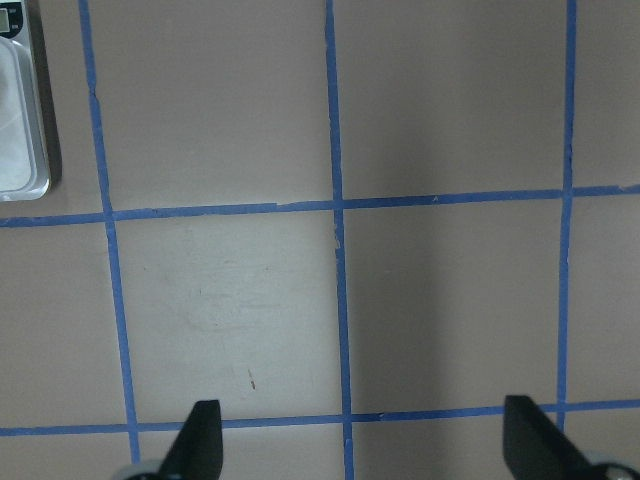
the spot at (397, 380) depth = 20 in.
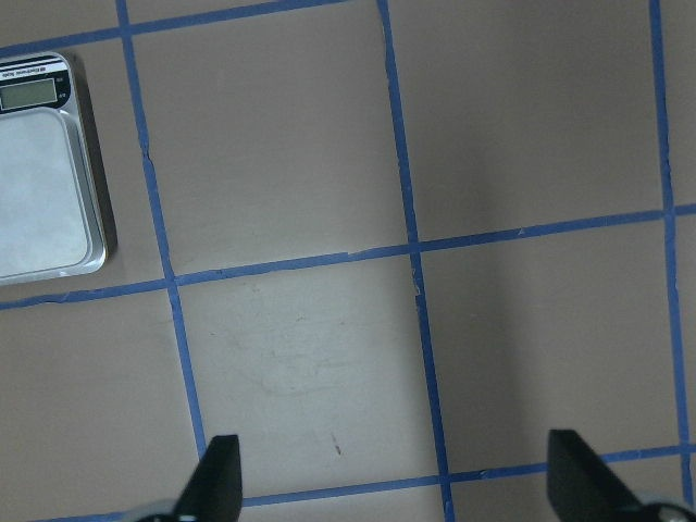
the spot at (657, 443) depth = 20 in.
